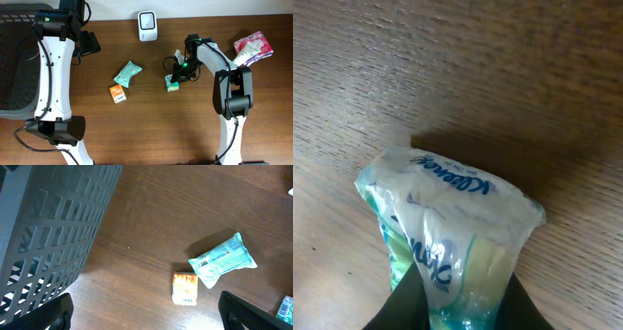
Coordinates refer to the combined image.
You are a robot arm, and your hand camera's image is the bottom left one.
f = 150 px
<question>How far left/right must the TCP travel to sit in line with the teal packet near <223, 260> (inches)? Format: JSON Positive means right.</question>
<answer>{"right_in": 6.5}</answer>
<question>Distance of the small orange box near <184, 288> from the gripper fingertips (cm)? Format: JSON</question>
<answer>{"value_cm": 27.2}</answer>
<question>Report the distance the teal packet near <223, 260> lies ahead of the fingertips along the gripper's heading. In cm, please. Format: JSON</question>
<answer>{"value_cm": 20.2}</answer>
